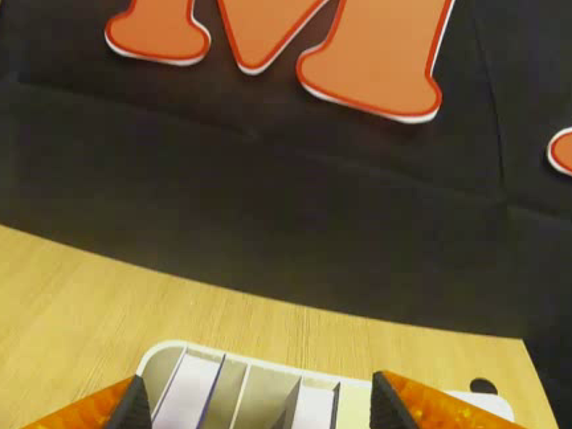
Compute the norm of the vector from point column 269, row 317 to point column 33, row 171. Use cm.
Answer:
43.2
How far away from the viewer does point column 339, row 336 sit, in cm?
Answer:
60.7
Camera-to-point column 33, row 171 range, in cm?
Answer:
54.6
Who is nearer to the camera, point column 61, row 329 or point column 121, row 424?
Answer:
point column 121, row 424
